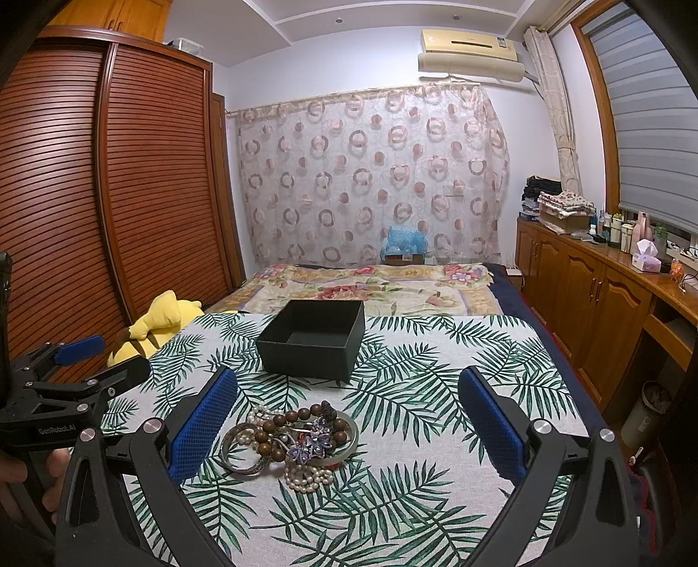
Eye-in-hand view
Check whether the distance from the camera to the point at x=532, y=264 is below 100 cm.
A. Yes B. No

B.

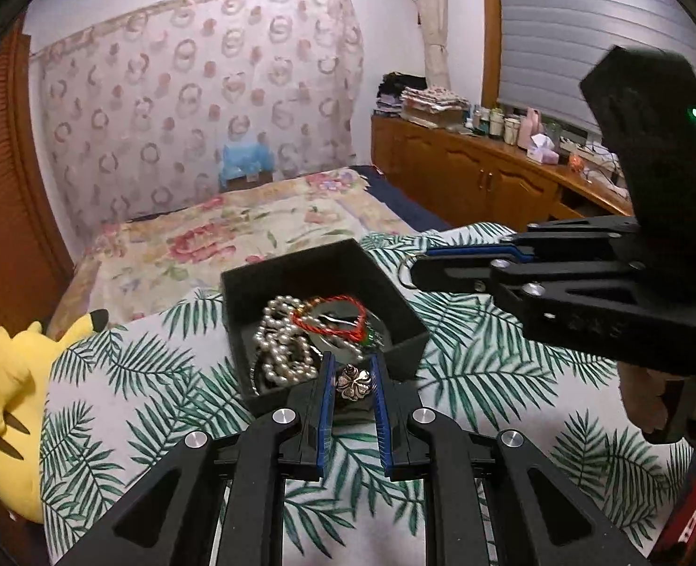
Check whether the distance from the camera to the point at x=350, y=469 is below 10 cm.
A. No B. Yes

A.

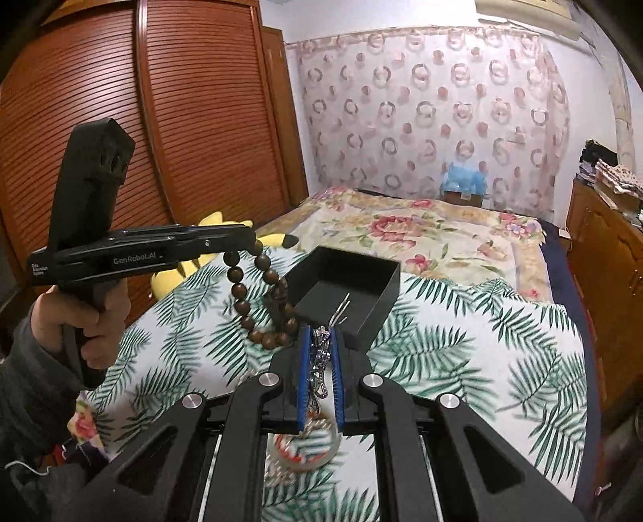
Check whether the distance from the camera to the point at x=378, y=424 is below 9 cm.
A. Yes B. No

A.

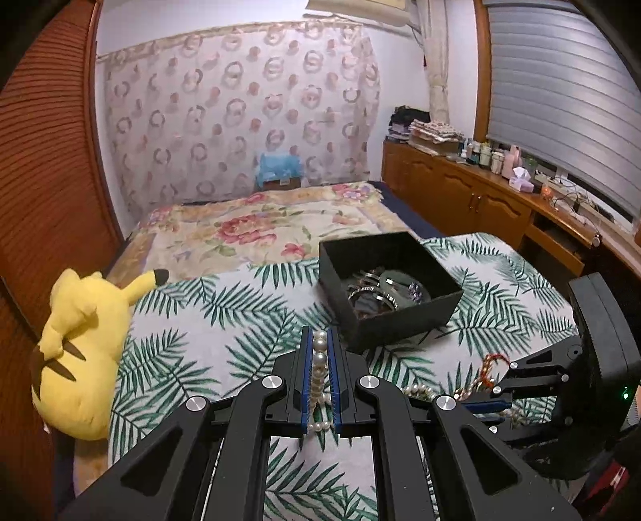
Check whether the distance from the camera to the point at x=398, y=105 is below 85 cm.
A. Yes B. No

B.

